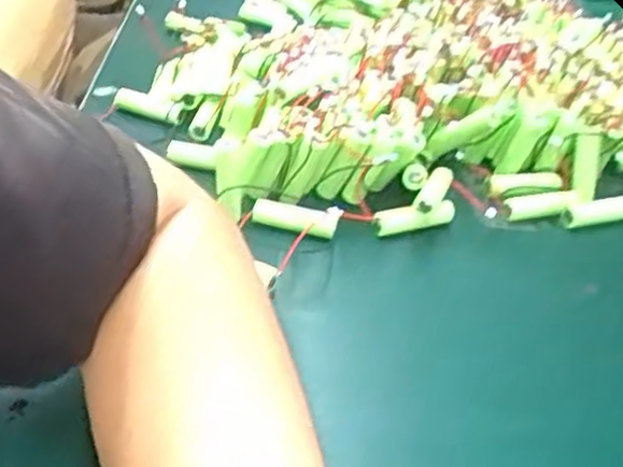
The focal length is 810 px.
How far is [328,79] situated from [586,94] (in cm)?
18.9

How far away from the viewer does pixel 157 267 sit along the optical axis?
29.6 centimetres

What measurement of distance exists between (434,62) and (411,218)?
0.402 feet

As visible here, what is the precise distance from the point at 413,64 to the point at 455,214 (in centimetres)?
10.8

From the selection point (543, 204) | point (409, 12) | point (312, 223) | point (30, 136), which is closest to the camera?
point (30, 136)

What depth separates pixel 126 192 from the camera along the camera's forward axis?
0.290 meters

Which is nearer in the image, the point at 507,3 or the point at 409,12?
the point at 409,12

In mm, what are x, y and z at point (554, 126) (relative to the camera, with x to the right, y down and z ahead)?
(159, -70, 538)

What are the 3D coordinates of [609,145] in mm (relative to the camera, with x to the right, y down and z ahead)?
(194, -57, 537)

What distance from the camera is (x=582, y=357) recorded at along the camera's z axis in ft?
1.388

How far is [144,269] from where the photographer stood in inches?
11.55

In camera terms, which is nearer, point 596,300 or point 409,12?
point 596,300

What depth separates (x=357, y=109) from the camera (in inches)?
20.09

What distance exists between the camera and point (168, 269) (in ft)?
0.972

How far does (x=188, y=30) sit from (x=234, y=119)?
19.2cm

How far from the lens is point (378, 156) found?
18.78 inches

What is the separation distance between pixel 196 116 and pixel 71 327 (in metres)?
0.295

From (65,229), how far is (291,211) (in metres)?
0.220

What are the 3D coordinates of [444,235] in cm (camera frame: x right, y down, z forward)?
(8.1, 0.1, 49.8)

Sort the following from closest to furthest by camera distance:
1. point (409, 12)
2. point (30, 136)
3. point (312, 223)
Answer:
point (30, 136) → point (312, 223) → point (409, 12)

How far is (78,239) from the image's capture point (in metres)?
0.268

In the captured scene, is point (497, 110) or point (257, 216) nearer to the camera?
point (257, 216)

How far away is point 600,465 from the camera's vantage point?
38.4cm
